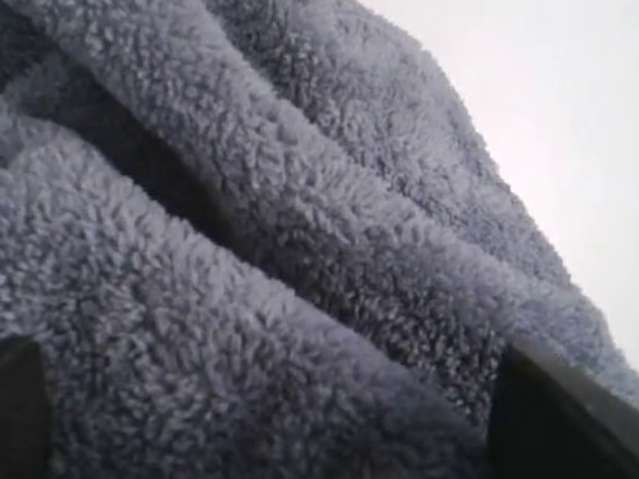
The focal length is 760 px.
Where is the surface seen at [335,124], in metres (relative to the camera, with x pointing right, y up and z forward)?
(0.003, 0.023, 0.153)

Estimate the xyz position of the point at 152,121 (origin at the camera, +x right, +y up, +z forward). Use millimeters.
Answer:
(-31, 22, 139)

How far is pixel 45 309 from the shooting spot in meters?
0.118

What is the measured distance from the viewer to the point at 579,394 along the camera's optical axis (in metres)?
0.098

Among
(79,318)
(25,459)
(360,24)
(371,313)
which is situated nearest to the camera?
(25,459)

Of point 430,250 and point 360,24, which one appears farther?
point 360,24

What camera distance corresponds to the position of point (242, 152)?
13.5 centimetres

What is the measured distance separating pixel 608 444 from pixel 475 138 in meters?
0.102

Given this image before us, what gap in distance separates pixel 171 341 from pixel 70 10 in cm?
6.7

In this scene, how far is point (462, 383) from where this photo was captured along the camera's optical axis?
135 millimetres

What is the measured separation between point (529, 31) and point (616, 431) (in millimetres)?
241

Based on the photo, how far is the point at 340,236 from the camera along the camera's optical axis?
0.135 m

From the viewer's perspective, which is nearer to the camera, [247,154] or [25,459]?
[25,459]

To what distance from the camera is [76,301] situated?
11.8cm

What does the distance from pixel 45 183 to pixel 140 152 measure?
2.5 centimetres

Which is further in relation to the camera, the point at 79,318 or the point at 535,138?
the point at 535,138

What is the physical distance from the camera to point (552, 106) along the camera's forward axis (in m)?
0.302

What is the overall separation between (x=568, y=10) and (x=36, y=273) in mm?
257

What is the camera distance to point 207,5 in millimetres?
156

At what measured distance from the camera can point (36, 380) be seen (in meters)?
0.100

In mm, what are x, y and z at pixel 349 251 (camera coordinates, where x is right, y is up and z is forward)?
(5, -2, 136)

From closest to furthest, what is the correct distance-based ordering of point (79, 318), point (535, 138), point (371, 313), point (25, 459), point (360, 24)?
point (25, 459) < point (79, 318) < point (371, 313) < point (360, 24) < point (535, 138)

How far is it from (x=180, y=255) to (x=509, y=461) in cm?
5.7
